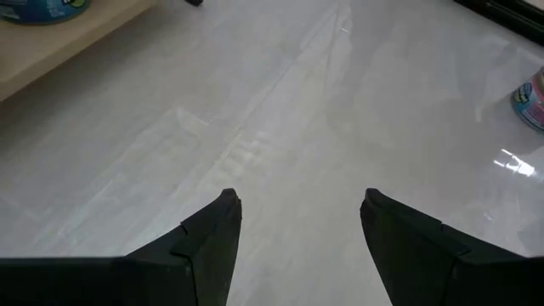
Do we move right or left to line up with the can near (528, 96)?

It's right for the can near (528, 96).

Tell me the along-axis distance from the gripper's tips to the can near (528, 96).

The can near (528, 96): 9.8 in.

